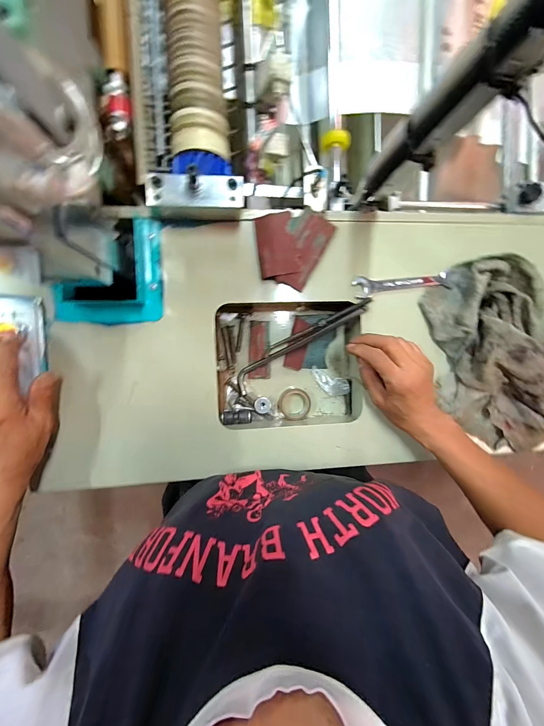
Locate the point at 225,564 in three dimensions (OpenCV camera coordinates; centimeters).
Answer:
(-3.6, 15.7, 23.7)

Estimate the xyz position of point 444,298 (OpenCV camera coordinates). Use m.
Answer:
(0.231, -0.086, 0.407)

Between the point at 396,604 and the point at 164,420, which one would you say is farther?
the point at 164,420

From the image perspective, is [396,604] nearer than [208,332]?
Yes

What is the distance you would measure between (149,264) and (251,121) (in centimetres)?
22.7

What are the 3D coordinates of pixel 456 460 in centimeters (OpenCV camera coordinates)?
(21.9, 11.5, 36.2)

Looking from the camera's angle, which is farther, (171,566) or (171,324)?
(171,324)

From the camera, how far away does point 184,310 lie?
37.2cm

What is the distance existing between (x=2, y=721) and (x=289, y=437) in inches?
12.64

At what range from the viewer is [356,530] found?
23.6cm

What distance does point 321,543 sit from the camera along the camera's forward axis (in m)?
0.235

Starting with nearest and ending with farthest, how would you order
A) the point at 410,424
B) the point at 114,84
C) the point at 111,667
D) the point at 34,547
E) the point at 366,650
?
the point at 366,650, the point at 111,667, the point at 114,84, the point at 410,424, the point at 34,547

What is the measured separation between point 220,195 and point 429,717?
421mm

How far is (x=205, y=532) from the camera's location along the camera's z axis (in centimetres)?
26.0

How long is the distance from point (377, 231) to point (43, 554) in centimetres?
187.1

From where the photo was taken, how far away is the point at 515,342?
36.7 cm

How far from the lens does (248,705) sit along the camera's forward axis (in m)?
0.146

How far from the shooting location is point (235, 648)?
0.172 m

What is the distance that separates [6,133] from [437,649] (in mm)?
325

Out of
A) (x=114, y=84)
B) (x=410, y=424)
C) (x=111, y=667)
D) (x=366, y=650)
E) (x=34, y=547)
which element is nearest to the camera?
(x=366, y=650)

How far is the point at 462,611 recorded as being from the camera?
19.5 cm

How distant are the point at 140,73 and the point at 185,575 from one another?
607 millimetres

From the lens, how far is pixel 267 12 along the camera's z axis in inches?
16.91
